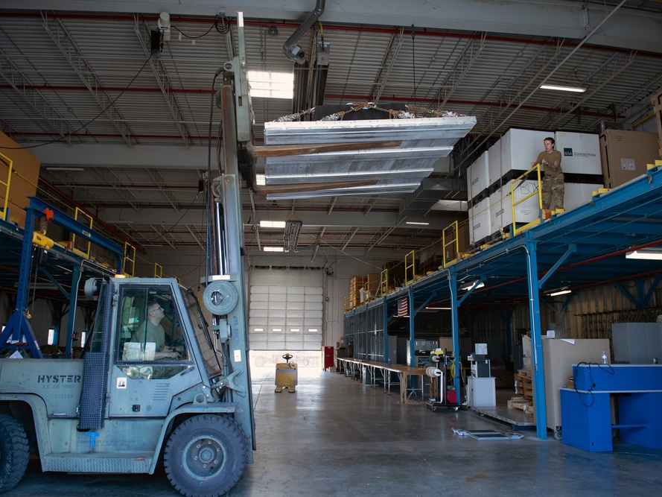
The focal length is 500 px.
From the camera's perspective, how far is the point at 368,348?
25105 mm

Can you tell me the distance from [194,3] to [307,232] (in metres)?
20.1

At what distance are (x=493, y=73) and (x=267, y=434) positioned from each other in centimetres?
1082

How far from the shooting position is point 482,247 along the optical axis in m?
12.5

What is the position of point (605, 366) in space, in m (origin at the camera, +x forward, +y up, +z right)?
(8.90, -2.10, 4.90)

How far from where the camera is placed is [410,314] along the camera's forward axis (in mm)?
18905

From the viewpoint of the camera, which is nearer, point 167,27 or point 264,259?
point 167,27

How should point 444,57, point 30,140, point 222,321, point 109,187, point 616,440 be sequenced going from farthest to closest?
point 109,187, point 30,140, point 444,57, point 616,440, point 222,321

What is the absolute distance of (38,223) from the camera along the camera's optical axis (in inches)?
595

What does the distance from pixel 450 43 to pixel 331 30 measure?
9.84 ft

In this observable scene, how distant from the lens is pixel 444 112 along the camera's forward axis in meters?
7.34

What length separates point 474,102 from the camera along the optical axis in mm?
15054

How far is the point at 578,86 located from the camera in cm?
1378

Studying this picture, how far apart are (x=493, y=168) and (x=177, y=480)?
10058 millimetres

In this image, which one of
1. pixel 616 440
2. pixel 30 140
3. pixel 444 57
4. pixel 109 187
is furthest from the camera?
pixel 109 187

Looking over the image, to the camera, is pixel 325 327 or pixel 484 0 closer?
pixel 484 0

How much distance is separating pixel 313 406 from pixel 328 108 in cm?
1052

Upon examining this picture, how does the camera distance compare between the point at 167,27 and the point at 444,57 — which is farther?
the point at 444,57

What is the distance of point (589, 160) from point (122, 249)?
1535 cm

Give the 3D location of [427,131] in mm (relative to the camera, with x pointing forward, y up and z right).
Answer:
(6829, 1594, 1321)

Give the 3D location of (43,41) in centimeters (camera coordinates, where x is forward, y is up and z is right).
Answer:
(1230, 504, -700)

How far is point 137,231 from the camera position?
99.6ft

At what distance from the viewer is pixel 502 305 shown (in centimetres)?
2441
